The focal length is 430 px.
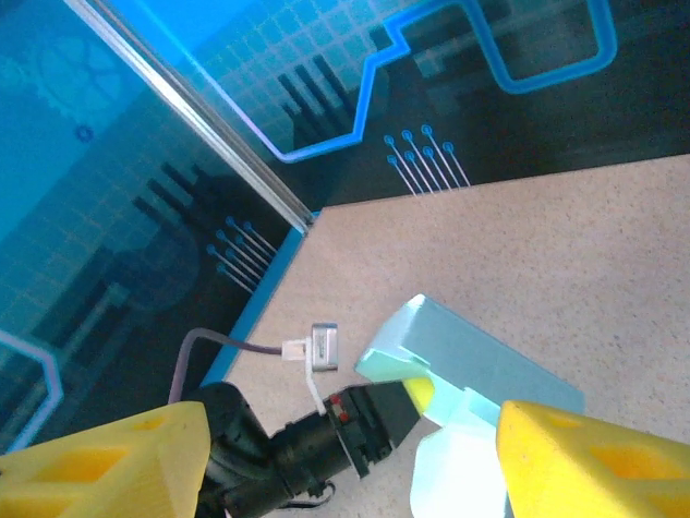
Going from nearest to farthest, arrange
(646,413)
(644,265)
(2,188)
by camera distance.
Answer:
(646,413)
(644,265)
(2,188)

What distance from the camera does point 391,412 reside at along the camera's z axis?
365 millimetres

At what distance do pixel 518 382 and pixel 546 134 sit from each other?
1.504 feet

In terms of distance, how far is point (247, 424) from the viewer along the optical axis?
0.317m

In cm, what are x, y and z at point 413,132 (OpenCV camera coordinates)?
(10.7, -19.8, 66.9)

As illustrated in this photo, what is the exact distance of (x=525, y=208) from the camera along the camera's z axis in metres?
0.607

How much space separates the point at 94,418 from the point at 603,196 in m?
0.843

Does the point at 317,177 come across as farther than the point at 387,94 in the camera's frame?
Yes

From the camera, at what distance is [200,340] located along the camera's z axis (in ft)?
2.775

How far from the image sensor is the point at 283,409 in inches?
25.55

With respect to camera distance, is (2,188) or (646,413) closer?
(646,413)

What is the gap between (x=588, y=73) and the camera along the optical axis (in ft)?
1.590

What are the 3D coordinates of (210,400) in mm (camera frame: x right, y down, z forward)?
(-102, 108, 324)

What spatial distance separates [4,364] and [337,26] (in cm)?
68.5

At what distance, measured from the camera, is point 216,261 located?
87.5 cm

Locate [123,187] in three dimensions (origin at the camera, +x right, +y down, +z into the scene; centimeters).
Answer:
(-39.1, -12.7, 75.1)

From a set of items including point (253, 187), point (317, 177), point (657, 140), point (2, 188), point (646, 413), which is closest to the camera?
point (646, 413)

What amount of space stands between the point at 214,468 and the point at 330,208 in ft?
2.267

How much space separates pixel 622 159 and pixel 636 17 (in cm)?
18.3

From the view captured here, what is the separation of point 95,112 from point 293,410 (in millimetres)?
595

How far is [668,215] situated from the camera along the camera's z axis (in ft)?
1.558

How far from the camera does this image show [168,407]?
0.086 m
